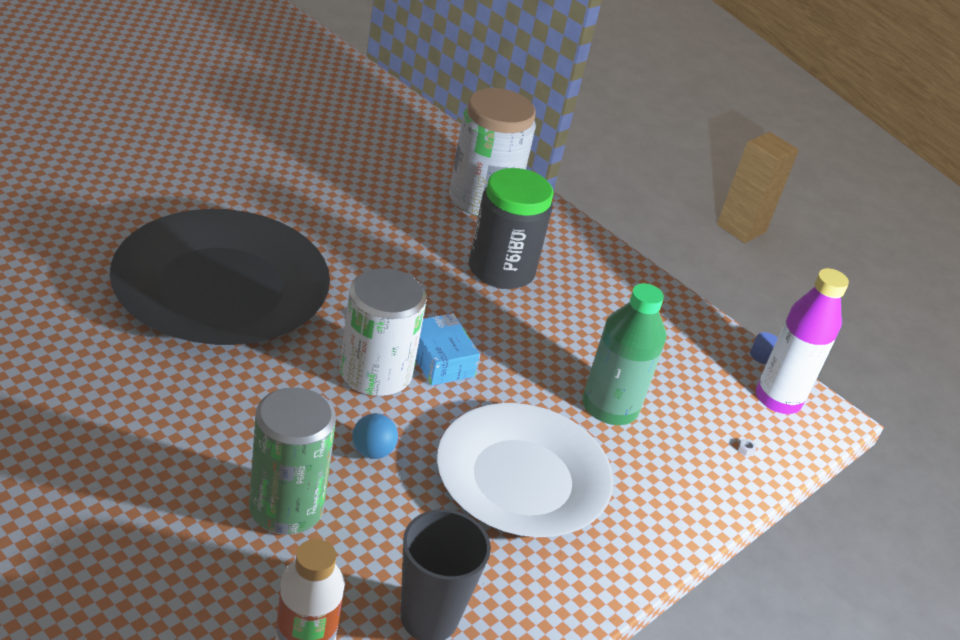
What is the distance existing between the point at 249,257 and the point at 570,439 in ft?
1.357

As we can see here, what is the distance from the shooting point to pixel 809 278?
3098mm

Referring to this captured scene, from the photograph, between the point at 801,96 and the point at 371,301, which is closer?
the point at 371,301

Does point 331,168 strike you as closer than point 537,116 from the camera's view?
Yes

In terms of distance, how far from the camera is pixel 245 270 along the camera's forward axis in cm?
131.5

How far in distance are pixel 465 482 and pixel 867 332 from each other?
2076 mm

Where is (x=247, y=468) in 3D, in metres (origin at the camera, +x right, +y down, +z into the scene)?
(-0.212, 0.135, 1.109)

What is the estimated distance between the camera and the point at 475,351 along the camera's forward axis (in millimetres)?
1235

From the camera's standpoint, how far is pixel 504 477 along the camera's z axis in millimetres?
1149

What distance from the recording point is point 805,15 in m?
3.953

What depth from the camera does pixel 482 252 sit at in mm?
1349

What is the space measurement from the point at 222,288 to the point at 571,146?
2.215m

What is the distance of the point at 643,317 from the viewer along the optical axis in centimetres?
116.3

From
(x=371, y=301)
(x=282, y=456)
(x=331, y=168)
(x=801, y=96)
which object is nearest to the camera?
(x=282, y=456)

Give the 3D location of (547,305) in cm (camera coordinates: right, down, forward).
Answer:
(7.6, -1.6, 136.4)

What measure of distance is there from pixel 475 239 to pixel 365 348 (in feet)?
0.812

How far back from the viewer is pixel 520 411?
120.4 centimetres
